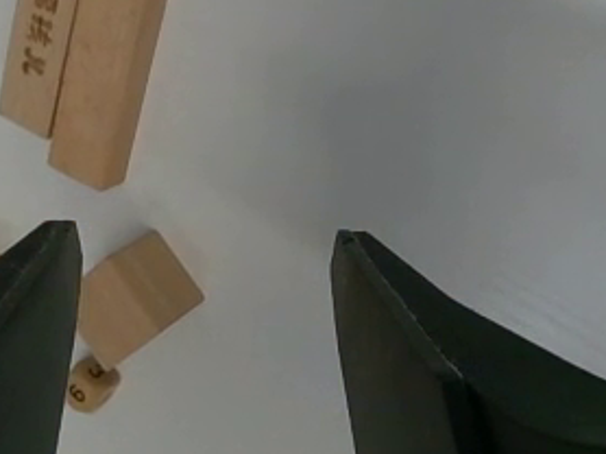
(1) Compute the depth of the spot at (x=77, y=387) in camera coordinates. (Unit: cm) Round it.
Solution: Approx. 32 centimetres
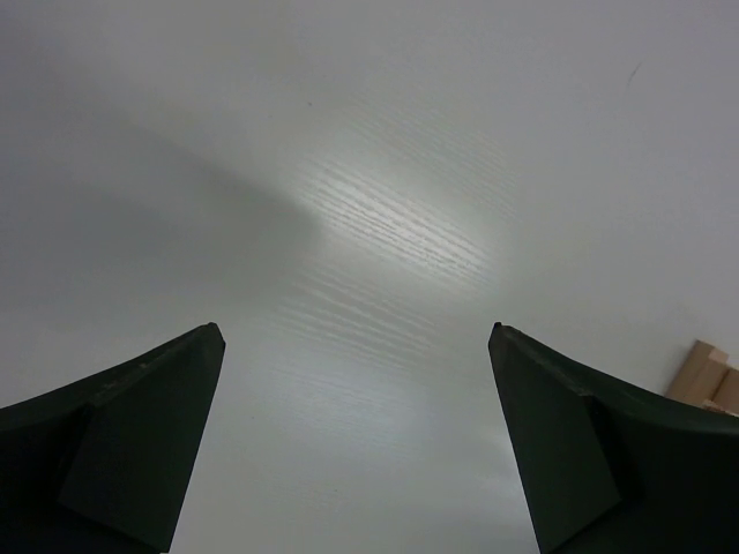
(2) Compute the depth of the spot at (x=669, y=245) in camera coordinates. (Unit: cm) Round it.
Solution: Approx. 34 centimetres
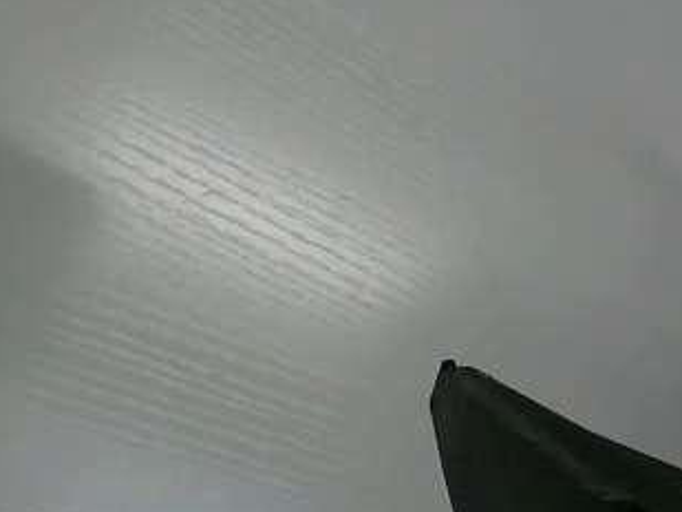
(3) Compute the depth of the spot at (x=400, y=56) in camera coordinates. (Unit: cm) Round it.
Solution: Approx. 29 centimetres
